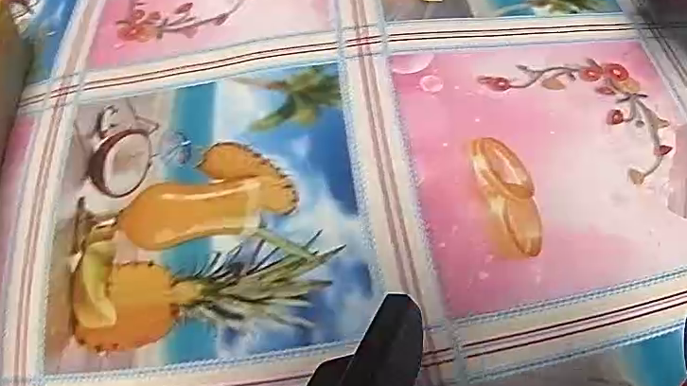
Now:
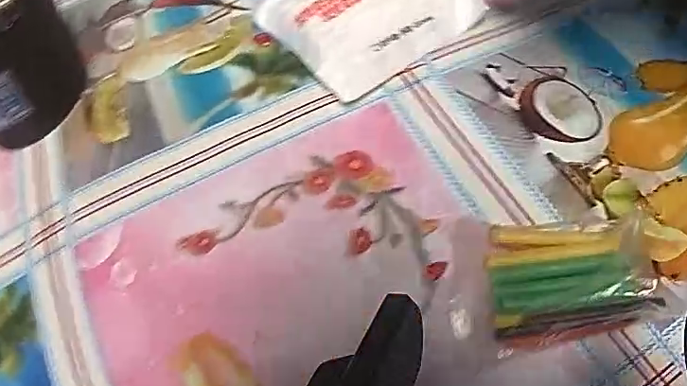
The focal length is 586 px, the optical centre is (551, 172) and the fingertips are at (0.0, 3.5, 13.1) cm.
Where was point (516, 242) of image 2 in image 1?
out of view
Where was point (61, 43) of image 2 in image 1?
out of view
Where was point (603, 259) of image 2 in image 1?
out of view
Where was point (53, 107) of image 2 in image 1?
out of view
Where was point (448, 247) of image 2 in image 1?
[673, 139]
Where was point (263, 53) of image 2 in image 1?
out of view
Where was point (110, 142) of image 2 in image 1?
[425, 0]
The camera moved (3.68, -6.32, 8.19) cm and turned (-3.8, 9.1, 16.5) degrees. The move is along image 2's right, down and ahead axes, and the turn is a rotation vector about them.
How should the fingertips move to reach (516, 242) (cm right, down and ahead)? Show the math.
Same point in image 1: out of view, so can't triangulate
Depth by eye ≈ 17.4 cm
Right of the camera = (x - centre x) · depth / focal length = (516 - 551) · 17.4 / 586 = -1.0 cm
Down from the camera = (y - centre y) · depth / focal length = (242 - 172) · 17.4 / 586 = 2.1 cm
From the fingertips = (right, down, depth) - fingertips = (-1.0, 2.1, 17.4) - (0.0, 3.5, 13.1) = (-1.0, -1.4, 4.3) cm
Between the fingers? no
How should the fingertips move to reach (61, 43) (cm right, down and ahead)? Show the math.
Same point in image 1: out of view, so can't triangulate
Depth by eye ≈ 16.4 cm
Right of the camera ≈ -19.1 cm
Down from the camera ≈ -5.0 cm
From the fingertips = (right, down, depth) - fingertips = (-19.1, -5.0, 16.4) - (0.0, 3.5, 13.1) = (-19.1, -8.5, 3.3) cm
Between the fingers? no
